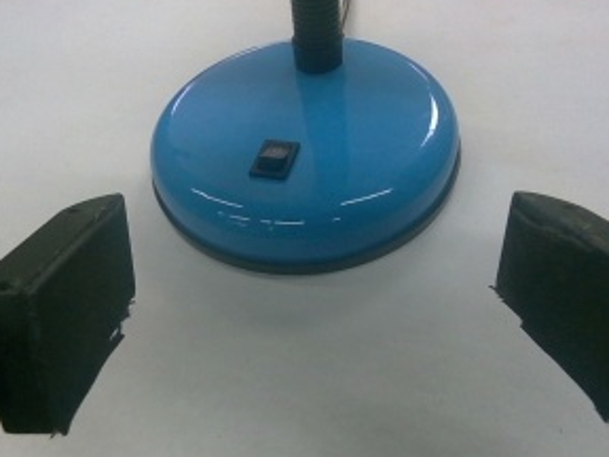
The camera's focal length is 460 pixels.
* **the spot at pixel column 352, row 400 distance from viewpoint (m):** 0.146
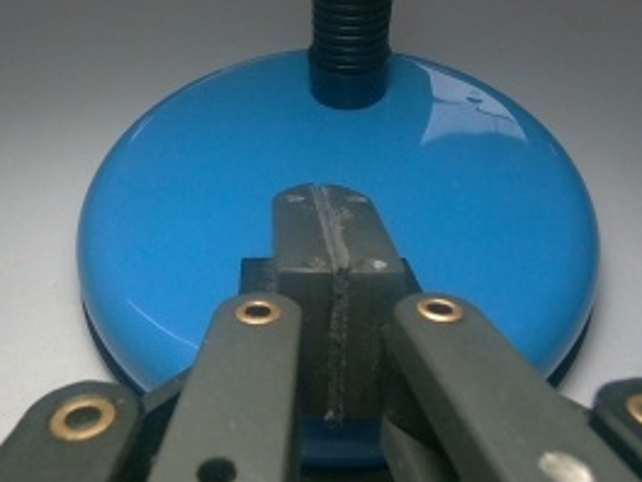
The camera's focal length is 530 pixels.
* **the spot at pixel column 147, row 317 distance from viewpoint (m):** 0.114
